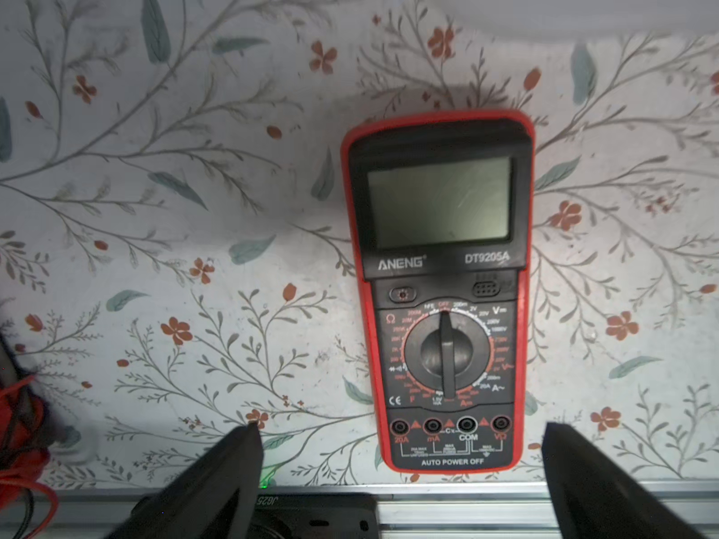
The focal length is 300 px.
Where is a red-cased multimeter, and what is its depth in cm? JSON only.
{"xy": [438, 173], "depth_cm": 13.4}
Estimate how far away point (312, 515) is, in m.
0.228
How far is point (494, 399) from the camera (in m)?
0.167
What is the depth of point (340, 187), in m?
0.167
